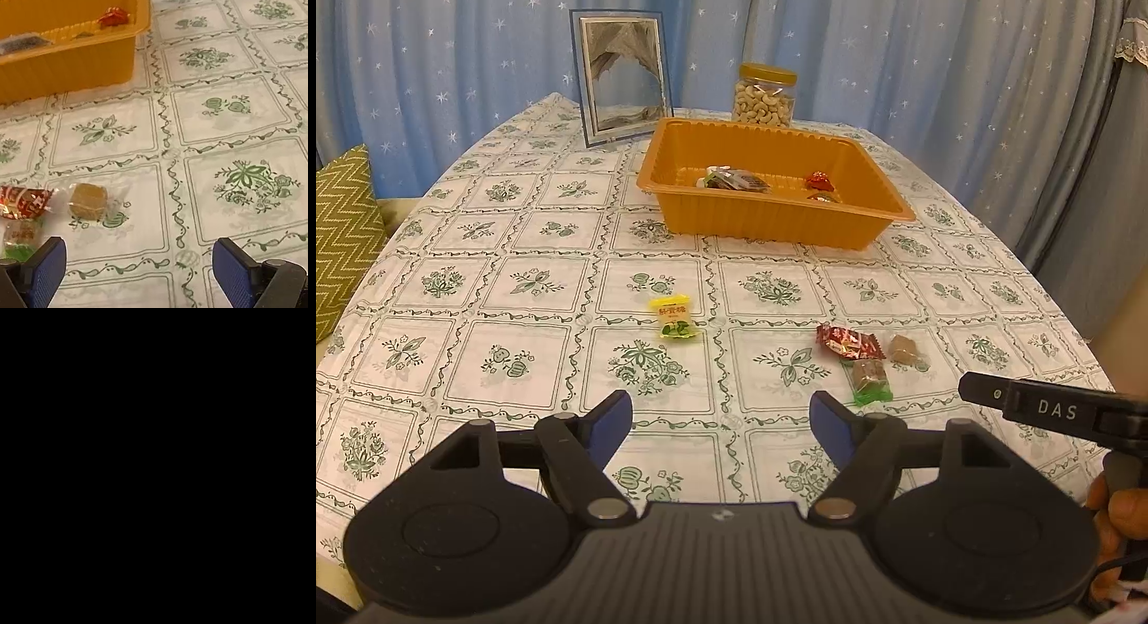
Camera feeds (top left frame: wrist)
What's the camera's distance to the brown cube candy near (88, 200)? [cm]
23.0 centimeters
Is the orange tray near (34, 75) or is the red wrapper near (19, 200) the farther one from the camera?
the orange tray
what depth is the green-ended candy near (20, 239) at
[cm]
21.3 centimeters
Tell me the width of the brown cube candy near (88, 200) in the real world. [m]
0.023 meters
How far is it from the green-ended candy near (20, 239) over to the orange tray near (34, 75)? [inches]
6.8 inches
